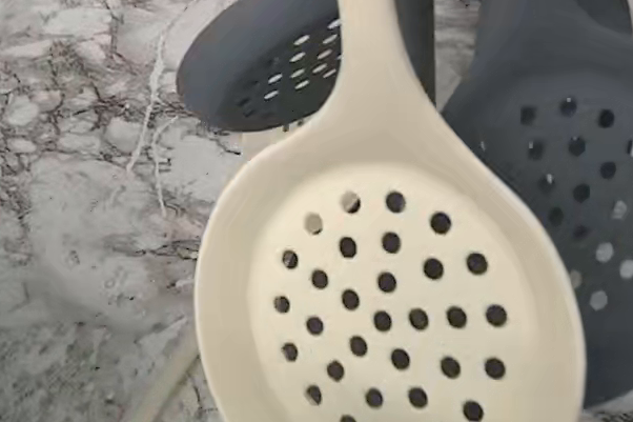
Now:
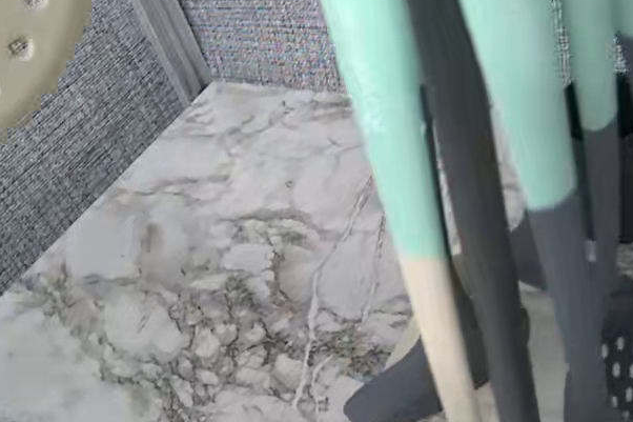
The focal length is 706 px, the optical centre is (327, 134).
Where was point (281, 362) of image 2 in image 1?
[115, 126]
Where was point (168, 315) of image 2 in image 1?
out of view
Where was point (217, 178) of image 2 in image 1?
out of view
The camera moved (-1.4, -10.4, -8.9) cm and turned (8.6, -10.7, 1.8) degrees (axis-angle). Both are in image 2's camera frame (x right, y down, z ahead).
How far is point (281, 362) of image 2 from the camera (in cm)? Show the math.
In image 1: (115, 126)
Lens distortion: small, but non-square pixels can throw off triangulation
Depth ≈ 59.0 cm
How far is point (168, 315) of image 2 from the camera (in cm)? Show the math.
In image 1: out of view, so can't triangulate
Depth ≈ 68.0 cm
